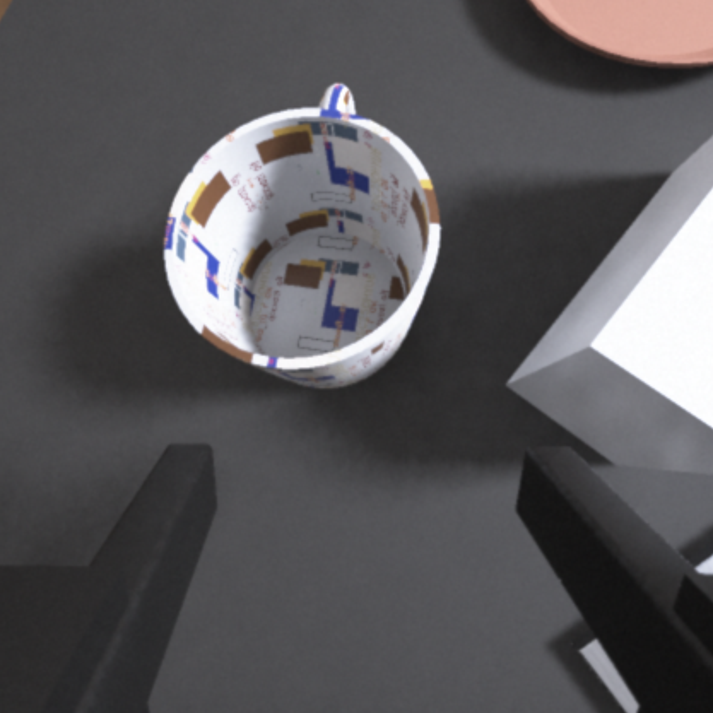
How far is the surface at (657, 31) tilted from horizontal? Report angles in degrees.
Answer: 0
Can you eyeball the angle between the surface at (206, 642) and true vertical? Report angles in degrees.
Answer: 90
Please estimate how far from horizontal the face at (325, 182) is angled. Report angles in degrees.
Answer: 87
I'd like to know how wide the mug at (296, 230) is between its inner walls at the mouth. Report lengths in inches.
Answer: 3.4
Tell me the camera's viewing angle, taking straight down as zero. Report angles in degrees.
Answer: 11
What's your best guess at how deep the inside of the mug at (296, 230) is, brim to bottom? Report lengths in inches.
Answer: 3.1
